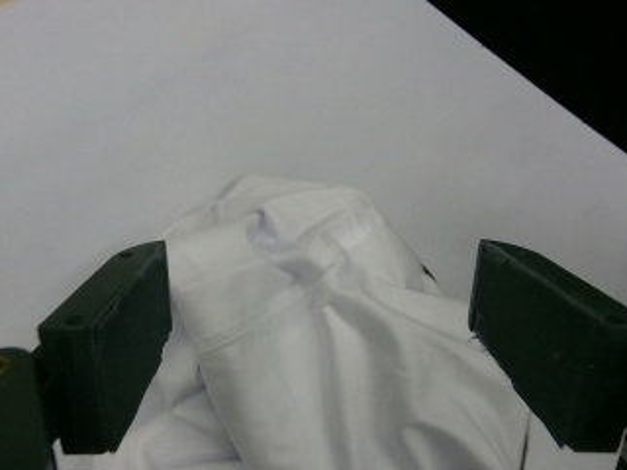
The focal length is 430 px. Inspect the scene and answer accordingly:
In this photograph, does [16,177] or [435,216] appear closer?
[16,177]

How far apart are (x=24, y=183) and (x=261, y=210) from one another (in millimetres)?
147

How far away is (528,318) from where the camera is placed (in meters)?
0.086

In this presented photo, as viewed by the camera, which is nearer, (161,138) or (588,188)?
(161,138)

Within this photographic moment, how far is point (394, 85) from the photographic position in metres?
0.381

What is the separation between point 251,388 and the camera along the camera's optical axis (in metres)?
0.167

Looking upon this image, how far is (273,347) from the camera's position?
175 millimetres

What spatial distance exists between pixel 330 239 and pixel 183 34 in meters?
0.238

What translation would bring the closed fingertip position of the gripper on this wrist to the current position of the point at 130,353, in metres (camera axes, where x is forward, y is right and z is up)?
(-0.037, -0.037, -0.014)

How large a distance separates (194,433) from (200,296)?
0.278ft

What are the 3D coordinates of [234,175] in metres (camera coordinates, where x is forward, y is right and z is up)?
(0.287, -0.054, 0.041)

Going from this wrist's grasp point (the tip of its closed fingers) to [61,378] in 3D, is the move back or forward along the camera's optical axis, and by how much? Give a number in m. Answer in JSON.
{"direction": "back", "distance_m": 0.050}

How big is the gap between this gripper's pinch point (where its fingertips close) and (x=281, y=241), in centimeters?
8.7

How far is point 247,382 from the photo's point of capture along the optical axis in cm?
16.7

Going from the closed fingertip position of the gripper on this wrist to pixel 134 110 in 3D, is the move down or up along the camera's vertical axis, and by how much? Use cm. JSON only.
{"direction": "up", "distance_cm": 9.3}

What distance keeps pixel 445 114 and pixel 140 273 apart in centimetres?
35.6

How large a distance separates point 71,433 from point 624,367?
0.090 metres

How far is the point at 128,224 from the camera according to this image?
0.811ft

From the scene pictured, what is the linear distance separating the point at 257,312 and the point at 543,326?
0.118m

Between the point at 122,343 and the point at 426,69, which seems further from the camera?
the point at 426,69

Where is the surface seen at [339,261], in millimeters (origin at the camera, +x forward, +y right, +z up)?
(189, 11, -12)

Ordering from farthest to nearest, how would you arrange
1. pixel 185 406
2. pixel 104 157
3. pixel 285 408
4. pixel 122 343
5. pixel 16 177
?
pixel 104 157 > pixel 16 177 > pixel 185 406 > pixel 285 408 > pixel 122 343

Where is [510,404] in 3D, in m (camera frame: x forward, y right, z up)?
(0.187, 0.084, -0.073)

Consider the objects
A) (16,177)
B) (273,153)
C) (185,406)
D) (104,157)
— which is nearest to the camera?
(185,406)

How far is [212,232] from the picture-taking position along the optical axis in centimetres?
19.3

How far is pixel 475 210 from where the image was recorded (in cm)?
34.2

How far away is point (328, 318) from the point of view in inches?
7.03
